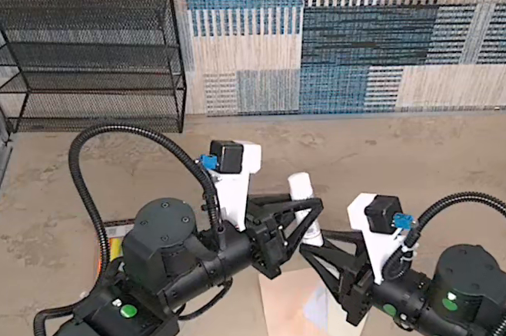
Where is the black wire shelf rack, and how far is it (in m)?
(65, 41), 1.117 m
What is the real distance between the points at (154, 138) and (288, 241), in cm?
19.6
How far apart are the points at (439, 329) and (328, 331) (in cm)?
35.4
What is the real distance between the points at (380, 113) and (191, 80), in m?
0.415
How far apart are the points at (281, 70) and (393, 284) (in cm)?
65.4
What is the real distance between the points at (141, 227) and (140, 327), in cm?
9.6
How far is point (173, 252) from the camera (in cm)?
52.7
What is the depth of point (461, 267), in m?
0.545
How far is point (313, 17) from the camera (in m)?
1.083
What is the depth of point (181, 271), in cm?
55.9
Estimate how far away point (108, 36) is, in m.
1.114
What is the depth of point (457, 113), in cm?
126.1
